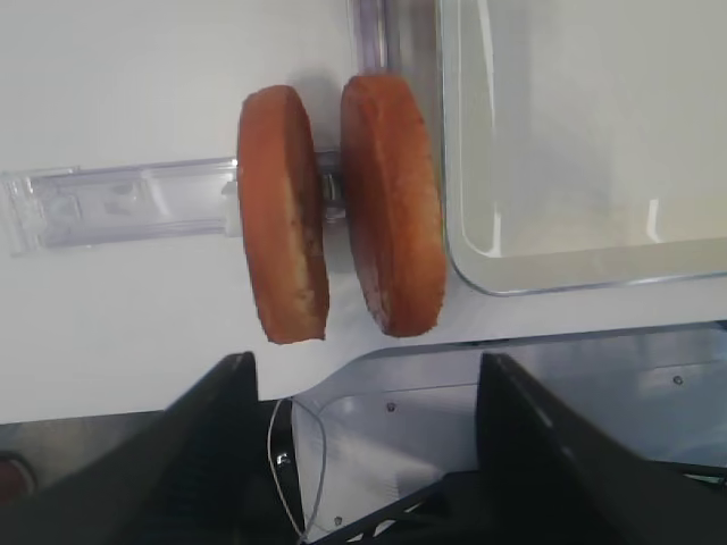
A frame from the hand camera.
**Say which is more distant from the camera: point (x=362, y=252) or point (x=173, y=200). Tell me briefly.**
Point (x=173, y=200) is further.

**Estimate the distance between the camera and the tray seen at (x=591, y=148). Tell me briefly.**
That's 26.2 cm.

**please estimate depth for point (x=64, y=202)
Tell me briefly.**
26.0 cm from the camera.

**Distance of point (x=592, y=40) from the lens? Tell me briefly.**
That's 24.7 cm.

**What depth does the camera see point (x=289, y=74) at? Tell me briefly.**
About 24.7 cm.

